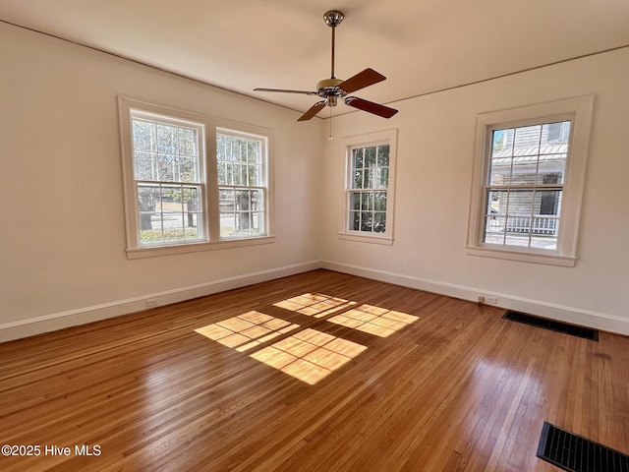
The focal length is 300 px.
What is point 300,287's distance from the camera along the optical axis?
4.71 m

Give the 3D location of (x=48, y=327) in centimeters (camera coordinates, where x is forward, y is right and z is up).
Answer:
(304, -273, -95)

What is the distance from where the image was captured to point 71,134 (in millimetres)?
3051

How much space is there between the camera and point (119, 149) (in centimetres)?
336

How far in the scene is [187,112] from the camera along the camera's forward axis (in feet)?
12.7

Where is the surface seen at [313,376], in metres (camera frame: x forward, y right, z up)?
(2.35, -0.01, -1.11)

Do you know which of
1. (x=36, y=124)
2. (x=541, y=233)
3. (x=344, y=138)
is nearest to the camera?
(x=36, y=124)

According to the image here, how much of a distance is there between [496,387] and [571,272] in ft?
6.76

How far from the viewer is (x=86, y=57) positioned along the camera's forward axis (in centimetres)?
309

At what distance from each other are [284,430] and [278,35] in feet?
10.8

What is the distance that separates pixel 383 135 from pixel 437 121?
871 millimetres

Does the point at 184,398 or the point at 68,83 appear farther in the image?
the point at 68,83

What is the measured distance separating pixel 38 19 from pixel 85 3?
635 millimetres

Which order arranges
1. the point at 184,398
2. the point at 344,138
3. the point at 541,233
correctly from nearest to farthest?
the point at 184,398
the point at 541,233
the point at 344,138

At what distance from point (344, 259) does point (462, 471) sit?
4.17 m

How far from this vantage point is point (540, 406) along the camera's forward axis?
2035 mm

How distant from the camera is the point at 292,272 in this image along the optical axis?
18.0 ft

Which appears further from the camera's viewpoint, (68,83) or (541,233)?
(541,233)

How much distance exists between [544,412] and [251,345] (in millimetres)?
2308

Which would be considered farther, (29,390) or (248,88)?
(248,88)

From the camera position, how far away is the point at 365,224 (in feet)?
17.6

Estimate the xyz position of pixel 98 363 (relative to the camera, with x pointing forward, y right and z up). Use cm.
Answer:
(250, -182, -108)

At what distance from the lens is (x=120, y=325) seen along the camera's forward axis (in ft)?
10.6
